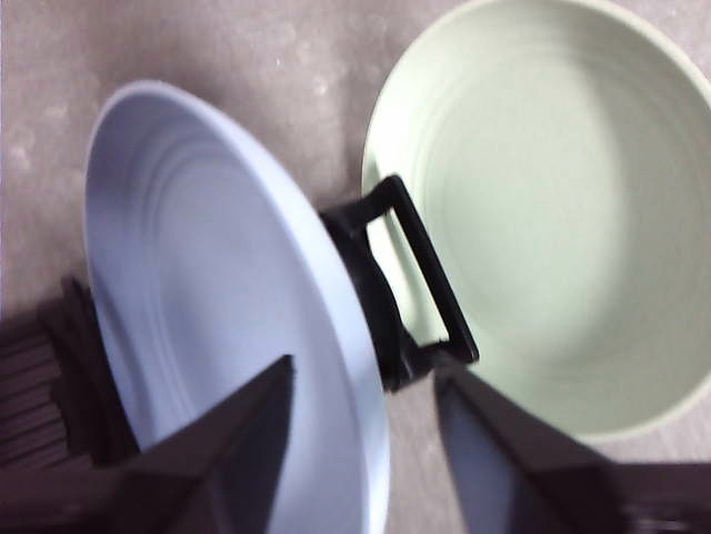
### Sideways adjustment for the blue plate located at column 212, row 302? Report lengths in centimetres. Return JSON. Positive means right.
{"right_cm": -7}

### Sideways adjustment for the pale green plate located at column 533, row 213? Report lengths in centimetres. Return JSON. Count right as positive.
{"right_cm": 8}

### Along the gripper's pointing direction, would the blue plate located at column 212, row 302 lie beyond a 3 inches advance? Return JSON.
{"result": true}

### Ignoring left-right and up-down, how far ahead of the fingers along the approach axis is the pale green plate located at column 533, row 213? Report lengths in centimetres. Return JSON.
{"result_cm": 13}

